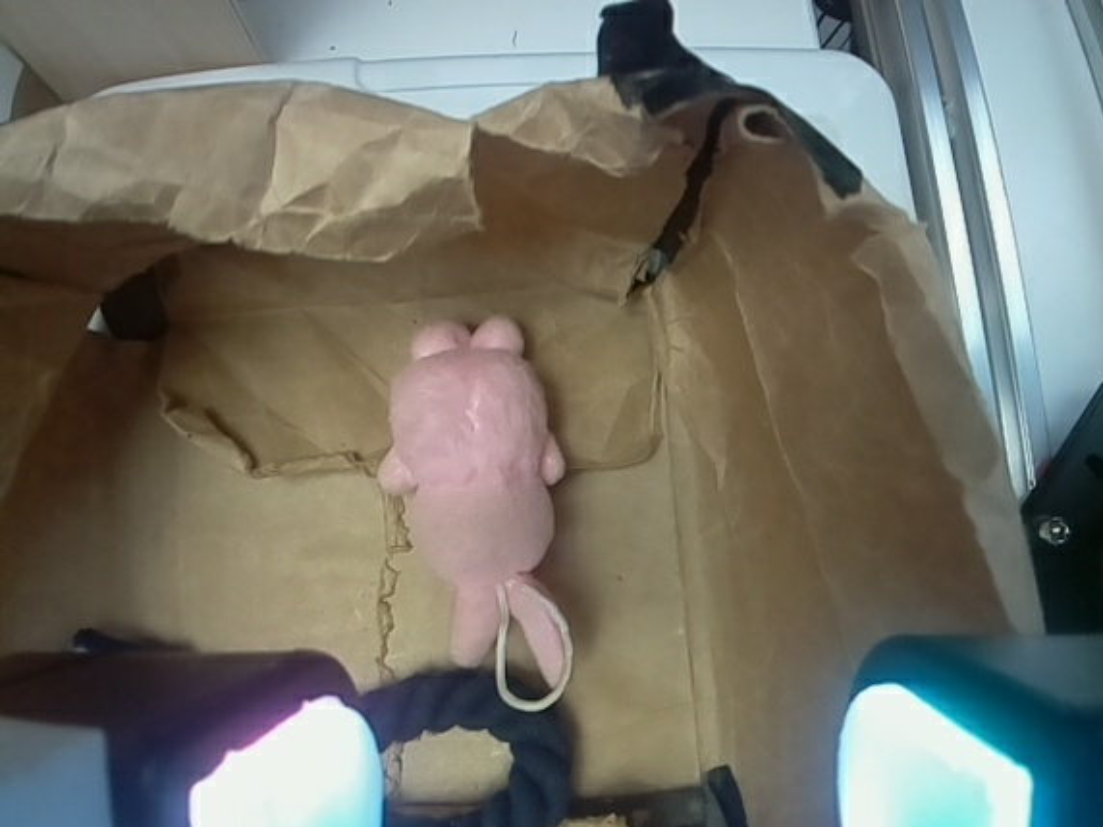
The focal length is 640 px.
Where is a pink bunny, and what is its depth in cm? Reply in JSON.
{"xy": [475, 463], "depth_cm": 15.6}
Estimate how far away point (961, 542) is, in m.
0.08
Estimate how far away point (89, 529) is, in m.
0.17
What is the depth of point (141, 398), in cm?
18.1
